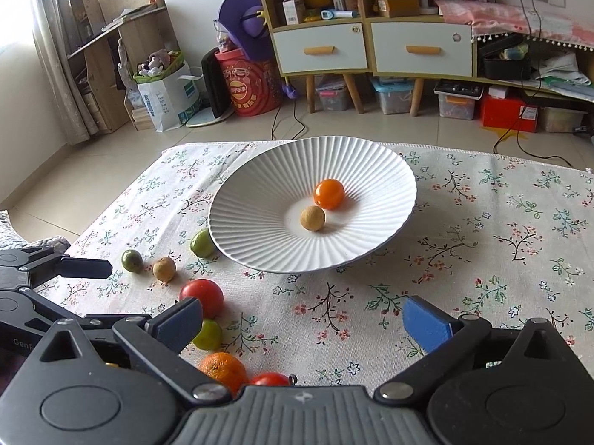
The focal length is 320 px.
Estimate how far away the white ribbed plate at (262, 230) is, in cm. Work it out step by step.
Physical size ≈ 20.4 cm
Edge pixels: (208, 218), (417, 190)
Size in the image = √((417 − 208)² + (218 − 190)²) = 211 px
Distance from the camera = focal length × physical size / size in the image = 320 × 20.4 / 211 = 30.9 cm
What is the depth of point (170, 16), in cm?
141.8
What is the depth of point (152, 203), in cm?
44.4
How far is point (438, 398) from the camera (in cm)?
5.1
